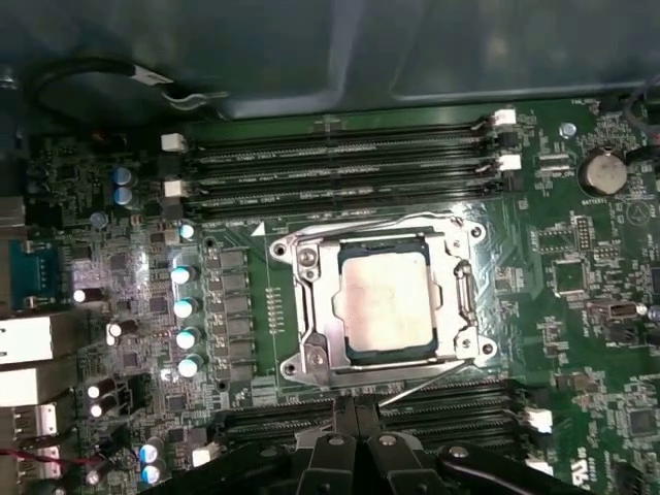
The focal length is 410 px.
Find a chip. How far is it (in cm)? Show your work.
Pixel: (642, 422)
Opposite edges: (641, 409), (644, 434)
Size in pixels = √((644 - 641)² + (434 - 409)²) = 25 px
Actual size ≈ 1.2 cm
Distance from the camera = focal length × actual size / size in pixels = 410 × 1.2 / 25 = 19.7 cm
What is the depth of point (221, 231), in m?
0.192
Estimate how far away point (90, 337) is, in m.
0.187
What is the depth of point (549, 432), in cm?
17.9
